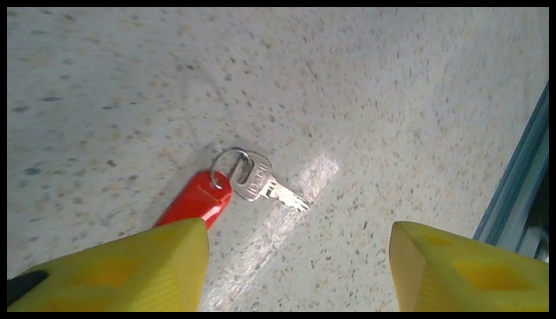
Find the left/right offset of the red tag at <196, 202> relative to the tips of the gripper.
About 5 cm left.
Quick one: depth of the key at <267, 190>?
Close to 19 cm.
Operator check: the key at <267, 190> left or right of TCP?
Hmm, left.
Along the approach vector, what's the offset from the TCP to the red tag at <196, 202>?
About 6 cm.
